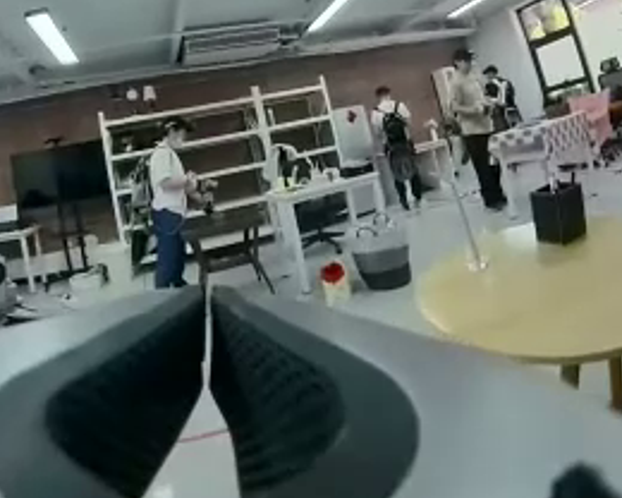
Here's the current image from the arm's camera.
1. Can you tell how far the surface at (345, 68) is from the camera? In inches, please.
Around 201.7 inches.
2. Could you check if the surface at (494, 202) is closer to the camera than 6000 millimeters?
Yes
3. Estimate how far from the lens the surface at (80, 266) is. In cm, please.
Around 426.6 centimeters.
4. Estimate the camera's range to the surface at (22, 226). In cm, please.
Somewhere near 387.1 centimeters.
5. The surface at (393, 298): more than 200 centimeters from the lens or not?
Yes
